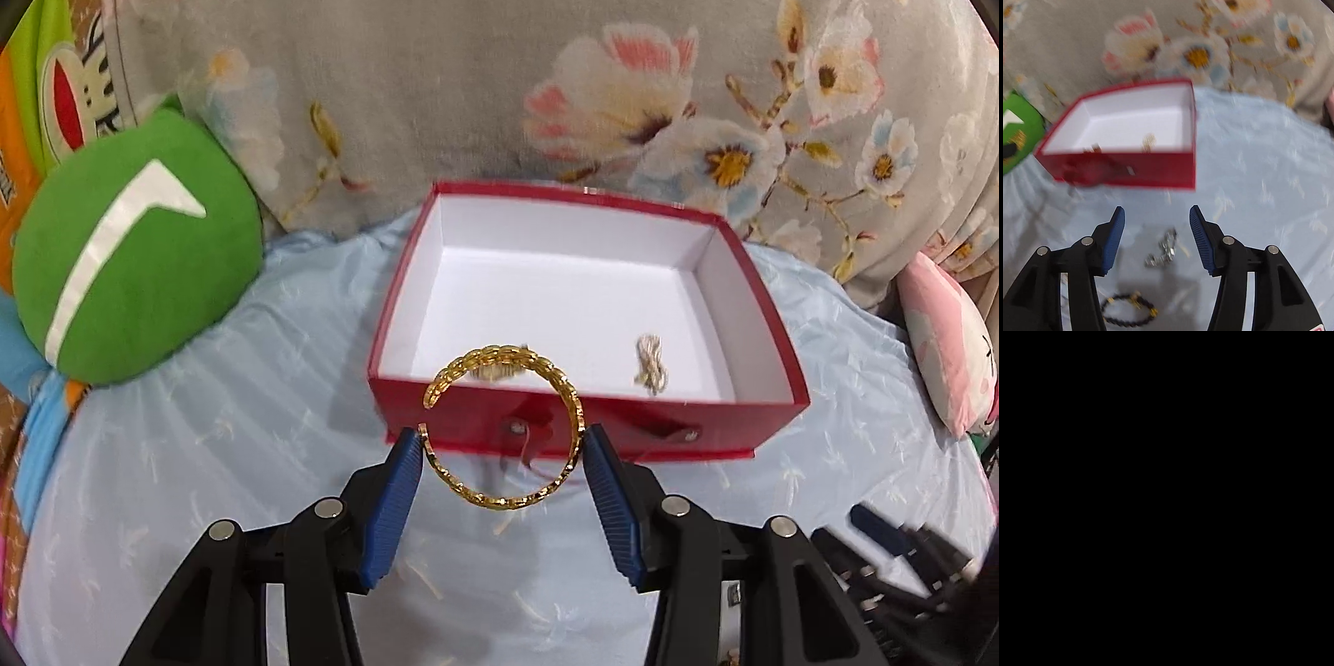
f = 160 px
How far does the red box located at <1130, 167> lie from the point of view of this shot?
0.237 m
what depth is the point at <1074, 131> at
0.381 m
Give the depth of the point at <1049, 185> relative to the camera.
0.301 m
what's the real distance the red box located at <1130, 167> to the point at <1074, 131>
0.268 m
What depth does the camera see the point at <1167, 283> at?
0.161 m
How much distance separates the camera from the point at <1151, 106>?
0.416 m
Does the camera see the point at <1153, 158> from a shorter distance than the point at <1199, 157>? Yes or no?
yes
